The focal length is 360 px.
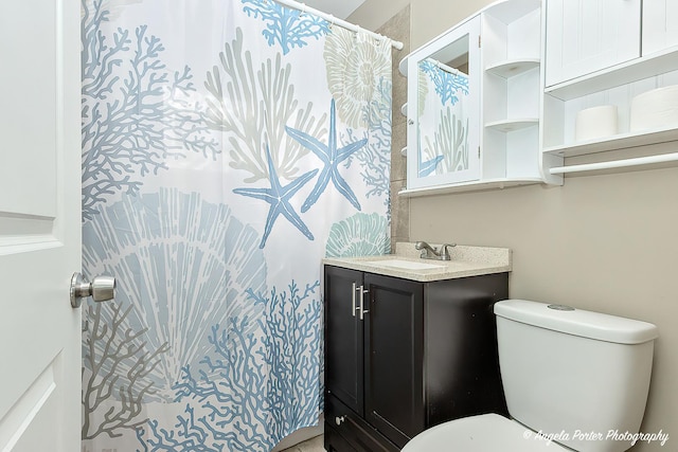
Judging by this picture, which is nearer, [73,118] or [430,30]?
[73,118]

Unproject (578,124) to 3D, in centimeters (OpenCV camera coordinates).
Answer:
(78, -33, 116)

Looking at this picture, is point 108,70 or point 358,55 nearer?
point 108,70

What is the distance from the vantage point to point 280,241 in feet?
5.43

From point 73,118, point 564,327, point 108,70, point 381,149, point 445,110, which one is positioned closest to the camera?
point 73,118

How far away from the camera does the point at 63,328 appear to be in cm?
58

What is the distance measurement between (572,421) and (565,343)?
0.22 m

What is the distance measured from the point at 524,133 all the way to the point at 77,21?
4.77ft

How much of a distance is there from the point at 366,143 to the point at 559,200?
978mm

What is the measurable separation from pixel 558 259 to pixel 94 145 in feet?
5.72

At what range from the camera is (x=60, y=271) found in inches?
22.5

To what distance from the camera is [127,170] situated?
133 centimetres

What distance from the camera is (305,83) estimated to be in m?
1.72

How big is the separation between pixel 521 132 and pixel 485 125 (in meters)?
0.16

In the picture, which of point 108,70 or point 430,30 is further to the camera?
point 430,30

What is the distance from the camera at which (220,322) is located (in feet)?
4.93

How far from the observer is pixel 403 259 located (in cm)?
184

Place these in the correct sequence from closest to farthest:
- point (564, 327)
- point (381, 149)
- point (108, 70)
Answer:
point (564, 327) < point (108, 70) < point (381, 149)

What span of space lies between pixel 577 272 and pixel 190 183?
1.49 m

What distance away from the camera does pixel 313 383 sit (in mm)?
1752

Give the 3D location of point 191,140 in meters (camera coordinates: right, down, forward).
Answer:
(-0.60, -0.35, 1.44)

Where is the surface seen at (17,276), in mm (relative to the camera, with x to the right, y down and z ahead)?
(-368, 58, 407)

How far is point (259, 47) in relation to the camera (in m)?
1.58
